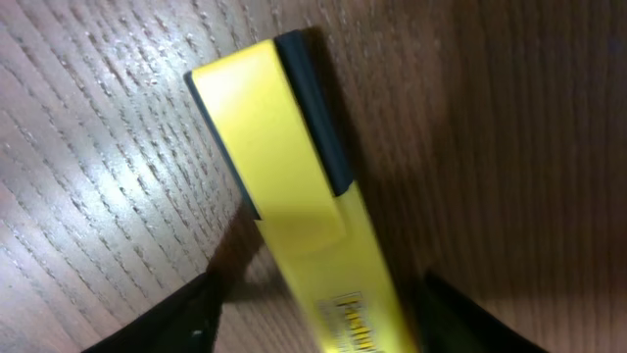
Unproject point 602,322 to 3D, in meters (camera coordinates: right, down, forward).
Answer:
(0.092, 0.047, 0.101)

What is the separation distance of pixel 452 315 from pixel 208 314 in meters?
0.062

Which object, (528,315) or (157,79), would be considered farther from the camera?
(528,315)

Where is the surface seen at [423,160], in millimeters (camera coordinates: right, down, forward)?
(26, -4, 78)

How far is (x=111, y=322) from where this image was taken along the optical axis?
4.07 inches

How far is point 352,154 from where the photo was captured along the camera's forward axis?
0.077 meters

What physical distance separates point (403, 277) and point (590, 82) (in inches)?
2.60

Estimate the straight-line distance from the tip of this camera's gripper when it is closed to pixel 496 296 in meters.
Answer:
0.056

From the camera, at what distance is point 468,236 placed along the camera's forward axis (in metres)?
0.087

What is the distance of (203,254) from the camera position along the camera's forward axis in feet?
0.298

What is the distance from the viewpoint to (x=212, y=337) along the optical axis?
90 mm

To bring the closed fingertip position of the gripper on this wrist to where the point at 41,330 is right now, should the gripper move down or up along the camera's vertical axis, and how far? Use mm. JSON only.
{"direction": "down", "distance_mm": 18}

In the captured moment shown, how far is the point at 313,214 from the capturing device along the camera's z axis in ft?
0.217

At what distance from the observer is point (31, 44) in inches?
2.64

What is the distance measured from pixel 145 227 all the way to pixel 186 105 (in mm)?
38

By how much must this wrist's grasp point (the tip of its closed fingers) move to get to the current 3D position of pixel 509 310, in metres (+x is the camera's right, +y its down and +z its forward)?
(0.062, 0.008, 0.004)

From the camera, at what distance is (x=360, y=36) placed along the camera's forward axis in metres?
0.066

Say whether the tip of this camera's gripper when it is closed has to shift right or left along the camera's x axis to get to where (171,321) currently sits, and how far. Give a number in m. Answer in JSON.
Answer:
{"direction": "left", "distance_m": 0.029}

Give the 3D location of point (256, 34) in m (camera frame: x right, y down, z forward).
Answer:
(-0.012, -0.030, 0.066)

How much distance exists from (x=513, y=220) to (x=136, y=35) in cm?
10.1

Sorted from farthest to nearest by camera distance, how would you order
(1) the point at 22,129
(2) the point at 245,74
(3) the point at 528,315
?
(3) the point at 528,315 > (1) the point at 22,129 > (2) the point at 245,74

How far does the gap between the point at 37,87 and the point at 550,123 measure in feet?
0.385

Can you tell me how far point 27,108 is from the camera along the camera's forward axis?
0.073m

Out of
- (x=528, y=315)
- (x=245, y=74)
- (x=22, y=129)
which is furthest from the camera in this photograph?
(x=528, y=315)

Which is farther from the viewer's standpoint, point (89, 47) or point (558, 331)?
point (558, 331)

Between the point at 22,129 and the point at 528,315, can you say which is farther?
the point at 528,315

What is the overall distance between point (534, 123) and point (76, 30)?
0.337 feet
